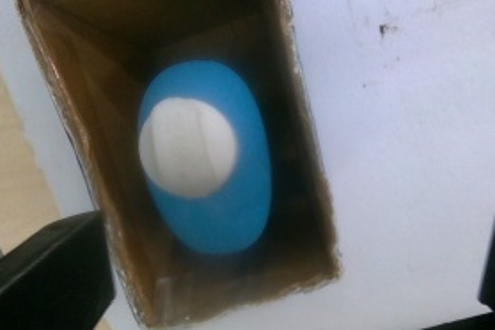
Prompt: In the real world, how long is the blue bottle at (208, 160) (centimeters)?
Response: About 8.1 centimeters.

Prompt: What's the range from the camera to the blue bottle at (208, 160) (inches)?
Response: About 4.9 inches.

